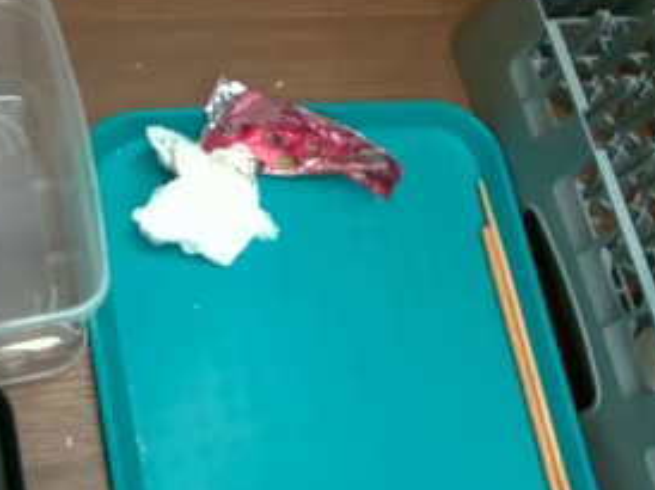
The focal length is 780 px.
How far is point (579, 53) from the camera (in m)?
0.627
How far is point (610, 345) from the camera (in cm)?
51.9
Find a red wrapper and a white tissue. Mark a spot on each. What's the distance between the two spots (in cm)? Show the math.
Red wrapper: pixel (302, 144), depth ≈ 51.3 cm
White tissue: pixel (201, 213), depth ≈ 46.9 cm
Difference across the image ≈ 7.5 cm
Depth difference = 51.3 - 46.9 = 4.4 cm
Total distance = sqrt(difference across the image^2 + depth difference^2) = sqrt(7.5^2 + 4.4^2) = 8.7 cm
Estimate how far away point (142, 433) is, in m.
0.447
